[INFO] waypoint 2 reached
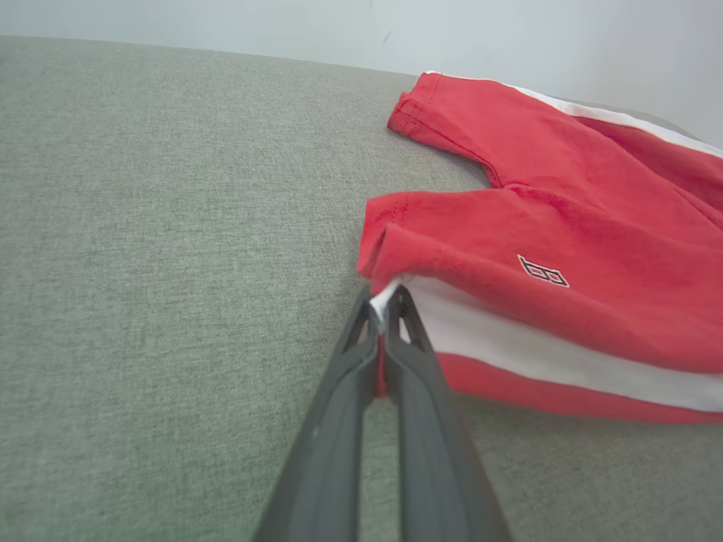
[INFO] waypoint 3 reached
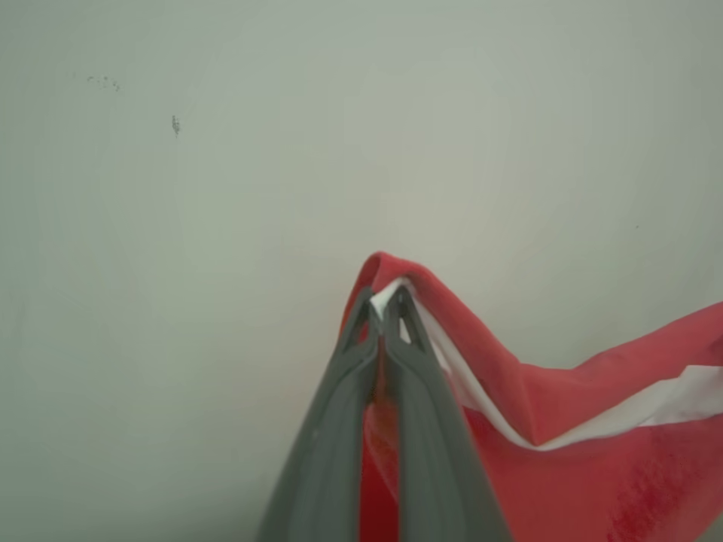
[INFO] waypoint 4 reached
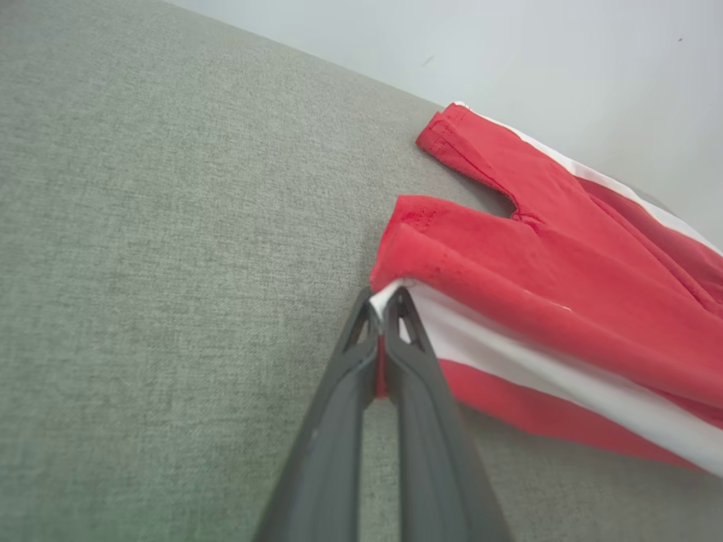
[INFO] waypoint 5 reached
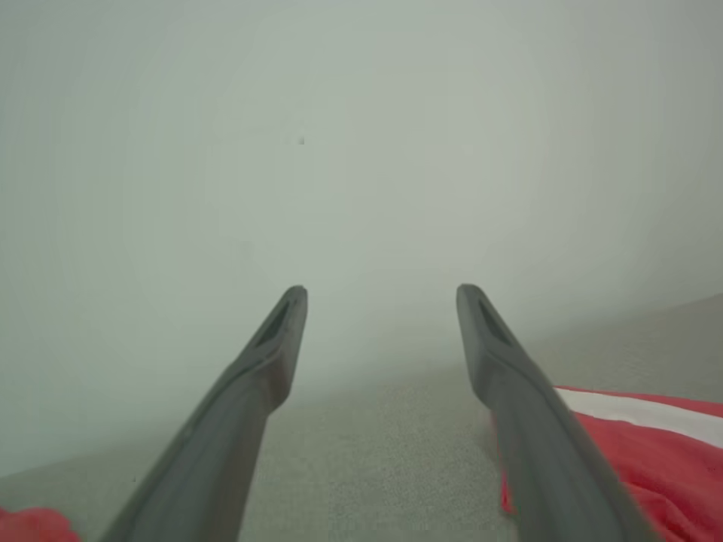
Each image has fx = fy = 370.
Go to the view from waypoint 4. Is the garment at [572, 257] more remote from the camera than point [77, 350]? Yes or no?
Yes
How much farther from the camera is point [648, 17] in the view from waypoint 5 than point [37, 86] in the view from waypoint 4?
30 cm
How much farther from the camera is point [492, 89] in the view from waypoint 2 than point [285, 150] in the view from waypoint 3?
8 cm
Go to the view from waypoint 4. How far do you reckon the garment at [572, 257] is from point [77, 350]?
24 cm
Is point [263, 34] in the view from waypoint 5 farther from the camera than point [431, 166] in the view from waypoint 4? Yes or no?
Yes
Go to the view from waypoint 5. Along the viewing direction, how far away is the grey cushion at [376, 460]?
28 cm
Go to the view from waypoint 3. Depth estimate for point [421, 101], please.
27 cm
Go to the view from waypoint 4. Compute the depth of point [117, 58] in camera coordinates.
20 cm
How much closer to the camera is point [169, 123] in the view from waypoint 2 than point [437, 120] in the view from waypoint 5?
23 cm
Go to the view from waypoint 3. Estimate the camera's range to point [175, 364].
24 cm
